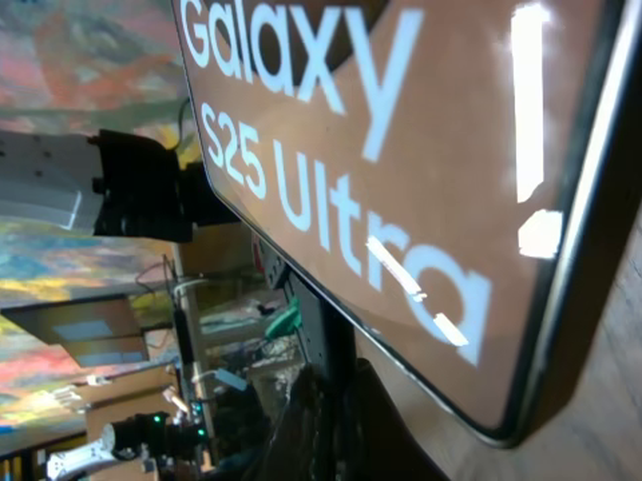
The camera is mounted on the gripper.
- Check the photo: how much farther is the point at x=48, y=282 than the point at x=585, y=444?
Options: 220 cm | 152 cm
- 152 cm
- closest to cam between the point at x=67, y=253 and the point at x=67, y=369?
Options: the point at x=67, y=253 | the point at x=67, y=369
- the point at x=67, y=253
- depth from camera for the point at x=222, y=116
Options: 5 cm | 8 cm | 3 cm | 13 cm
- 8 cm
